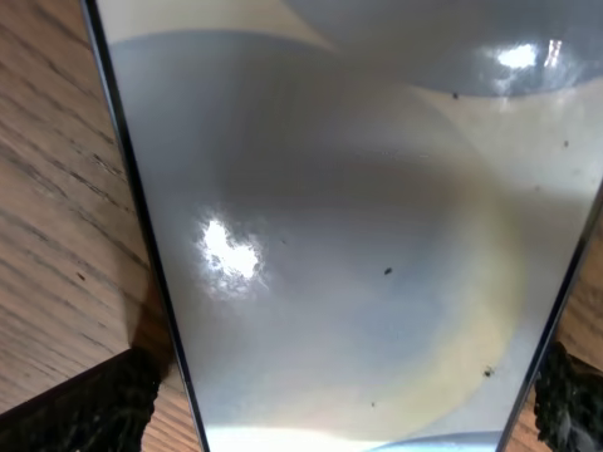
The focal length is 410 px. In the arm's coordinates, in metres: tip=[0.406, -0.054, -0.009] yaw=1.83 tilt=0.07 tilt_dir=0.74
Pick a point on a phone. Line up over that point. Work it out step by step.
Phone: pixel (376, 143)
Where the gripper would land: (346, 371)
Offset right in the picture ≈ 0.004 m
Offset up in the picture ≈ 0.056 m
Picture right, in the arm's axes = (cos(yaw), sin(yaw)) = (cos(1.83), sin(1.83)) = (-0.256, 0.967)
Picture up, in the arm's axes = (-sin(yaw), cos(yaw)) = (-0.967, -0.256)
Move = offset right * picture right + offset up * picture up = 0.004 * (-0.256, 0.967) + 0.056 * (-0.967, -0.256) = (-0.055, -0.010) m
Target = tip + move = (0.406, -0.054) + (-0.055, -0.010) = (0.351, -0.064) m
Length of the move = sqrt((-0.055)^2 + (-0.010)^2) = 0.056 m
Already lined up (within 0.02 m)? 0.056 >= 0.02, so no
